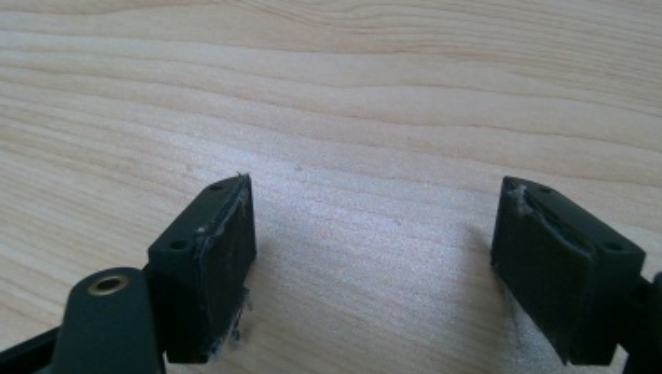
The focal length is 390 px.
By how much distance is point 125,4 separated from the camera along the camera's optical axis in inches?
6.18

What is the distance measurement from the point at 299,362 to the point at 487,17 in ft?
0.45

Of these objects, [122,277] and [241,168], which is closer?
[122,277]

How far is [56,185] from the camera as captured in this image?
0.12 m

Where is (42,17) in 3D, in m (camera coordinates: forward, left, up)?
(0.154, 0.111, 0.066)

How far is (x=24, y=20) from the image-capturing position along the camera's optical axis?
0.504 feet

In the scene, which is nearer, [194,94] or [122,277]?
[122,277]

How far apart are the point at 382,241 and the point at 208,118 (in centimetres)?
6.8

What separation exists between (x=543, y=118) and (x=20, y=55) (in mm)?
183

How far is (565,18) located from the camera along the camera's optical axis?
5.79 inches

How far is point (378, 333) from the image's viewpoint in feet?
0.31

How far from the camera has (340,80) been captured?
135mm

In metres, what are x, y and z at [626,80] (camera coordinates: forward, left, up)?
(0.132, -0.102, 0.037)

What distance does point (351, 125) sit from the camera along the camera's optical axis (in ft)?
0.41

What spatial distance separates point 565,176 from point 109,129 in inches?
5.57

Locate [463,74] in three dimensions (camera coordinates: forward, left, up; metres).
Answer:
(0.135, -0.046, 0.039)

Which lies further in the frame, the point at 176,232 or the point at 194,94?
the point at 194,94

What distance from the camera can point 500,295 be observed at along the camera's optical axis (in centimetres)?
9.8

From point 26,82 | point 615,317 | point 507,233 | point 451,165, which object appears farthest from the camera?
point 26,82

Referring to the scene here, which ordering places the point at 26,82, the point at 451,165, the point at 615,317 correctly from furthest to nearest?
the point at 26,82 → the point at 451,165 → the point at 615,317

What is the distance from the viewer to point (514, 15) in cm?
14.9

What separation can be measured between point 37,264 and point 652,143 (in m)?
0.18

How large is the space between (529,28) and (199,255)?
0.14 metres
